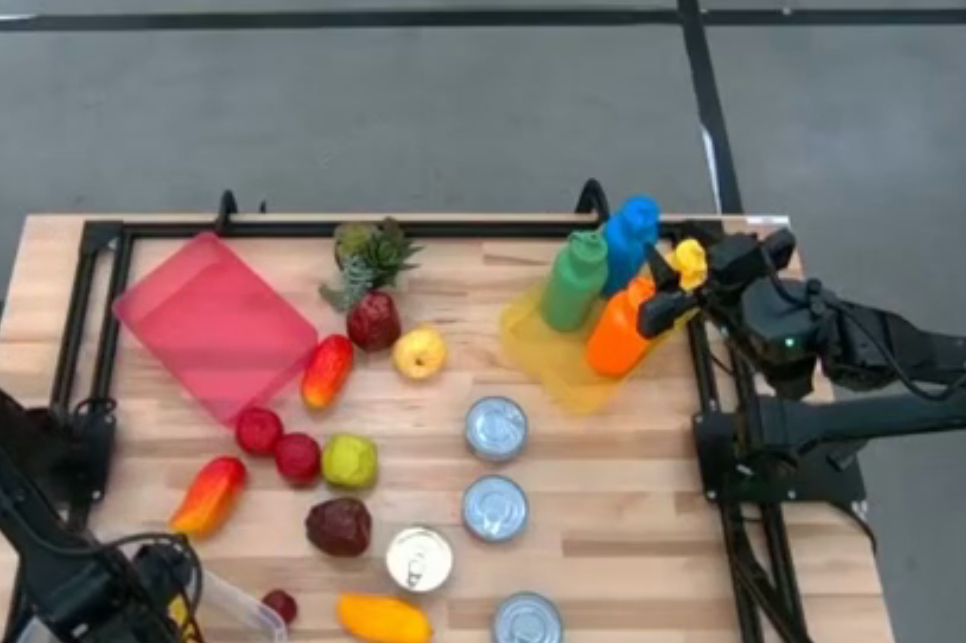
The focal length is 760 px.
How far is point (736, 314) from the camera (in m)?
0.744
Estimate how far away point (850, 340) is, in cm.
69.8
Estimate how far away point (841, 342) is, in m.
0.686
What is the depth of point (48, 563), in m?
0.630
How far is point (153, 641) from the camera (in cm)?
67.4
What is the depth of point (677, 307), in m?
0.768
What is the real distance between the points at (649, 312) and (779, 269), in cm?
16.3
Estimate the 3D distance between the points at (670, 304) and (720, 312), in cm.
5.0
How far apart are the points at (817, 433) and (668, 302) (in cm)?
28.3
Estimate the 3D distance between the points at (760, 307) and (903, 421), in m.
0.318
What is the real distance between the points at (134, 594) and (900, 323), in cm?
75.1
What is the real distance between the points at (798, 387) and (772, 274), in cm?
13.3
